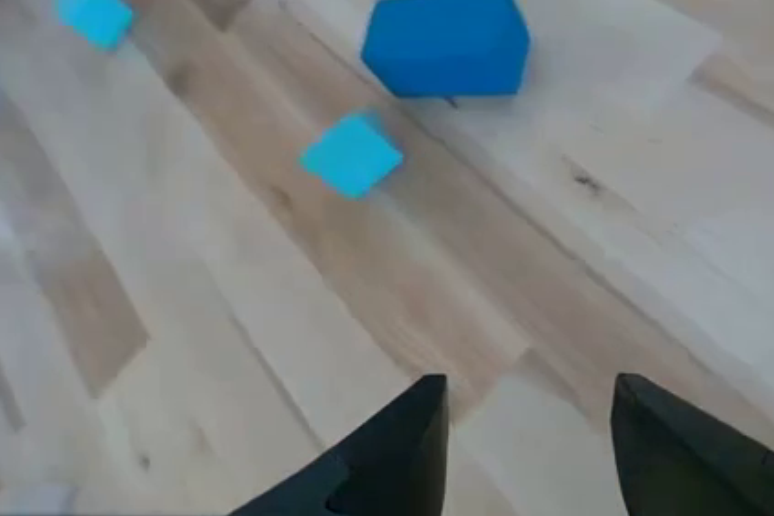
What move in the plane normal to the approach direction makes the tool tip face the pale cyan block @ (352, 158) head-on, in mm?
left by 62 mm and up by 24 mm
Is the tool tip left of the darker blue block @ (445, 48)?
no
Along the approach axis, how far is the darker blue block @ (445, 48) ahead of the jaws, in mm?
156 mm
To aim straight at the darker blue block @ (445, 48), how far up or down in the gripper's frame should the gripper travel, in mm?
up by 66 mm
